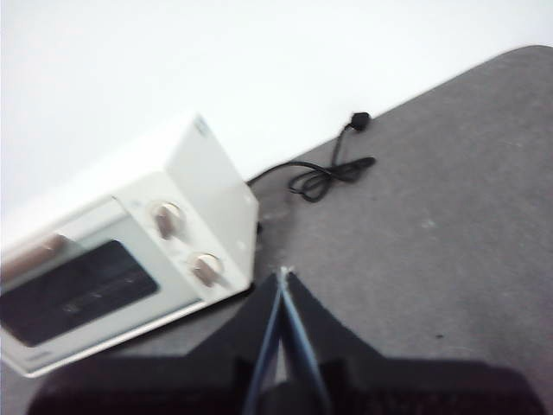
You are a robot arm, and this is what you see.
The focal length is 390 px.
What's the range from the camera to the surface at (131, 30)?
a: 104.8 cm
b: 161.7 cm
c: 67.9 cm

c

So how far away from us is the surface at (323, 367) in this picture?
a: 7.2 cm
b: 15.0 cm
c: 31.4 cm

a

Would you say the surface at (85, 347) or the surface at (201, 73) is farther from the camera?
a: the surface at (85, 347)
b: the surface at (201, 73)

b

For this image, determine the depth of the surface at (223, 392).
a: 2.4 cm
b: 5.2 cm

b

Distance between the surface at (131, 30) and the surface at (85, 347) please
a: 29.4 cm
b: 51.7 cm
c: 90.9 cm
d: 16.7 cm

b

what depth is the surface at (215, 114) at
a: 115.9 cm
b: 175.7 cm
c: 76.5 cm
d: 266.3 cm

c

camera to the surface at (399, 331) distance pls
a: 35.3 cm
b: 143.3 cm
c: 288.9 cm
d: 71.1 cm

a

